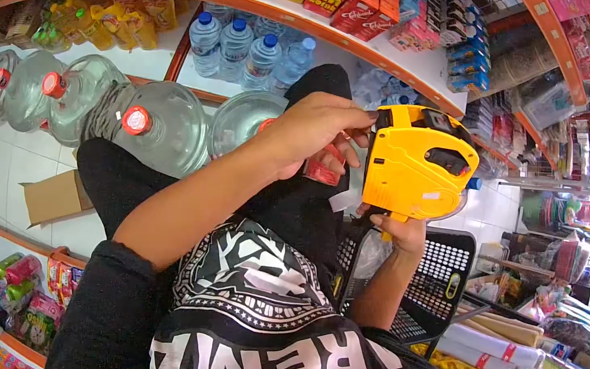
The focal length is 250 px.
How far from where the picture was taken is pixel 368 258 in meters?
0.824

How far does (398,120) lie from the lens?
212 mm

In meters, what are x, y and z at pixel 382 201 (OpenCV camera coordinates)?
(0.105, 0.021, 0.285)

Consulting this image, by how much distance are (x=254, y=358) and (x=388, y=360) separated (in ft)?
0.442

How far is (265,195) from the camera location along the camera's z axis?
399mm

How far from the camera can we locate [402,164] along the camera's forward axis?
23.5 cm

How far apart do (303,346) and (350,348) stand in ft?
0.174

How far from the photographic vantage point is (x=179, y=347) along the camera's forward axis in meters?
0.141

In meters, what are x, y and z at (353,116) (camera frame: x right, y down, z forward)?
(0.050, -0.059, 0.206)

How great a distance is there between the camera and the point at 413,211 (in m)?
0.290

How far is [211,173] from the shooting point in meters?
0.208

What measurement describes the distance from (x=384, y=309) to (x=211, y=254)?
0.954 feet

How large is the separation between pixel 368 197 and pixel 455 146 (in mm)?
119

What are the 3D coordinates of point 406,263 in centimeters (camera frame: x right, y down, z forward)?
(17.8, 12.6, 35.4)

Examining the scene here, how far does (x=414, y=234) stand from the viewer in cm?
31.3

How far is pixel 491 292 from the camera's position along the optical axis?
1.275 m
